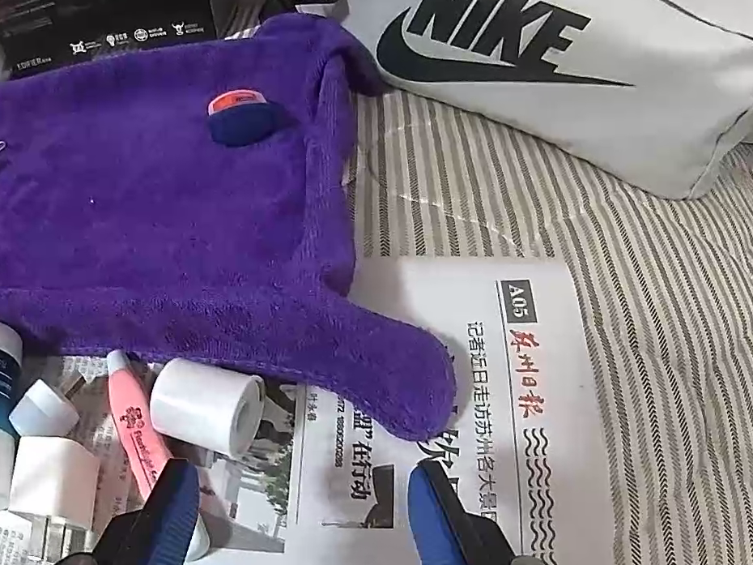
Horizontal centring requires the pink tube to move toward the right.
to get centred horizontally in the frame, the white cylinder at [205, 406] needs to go right.
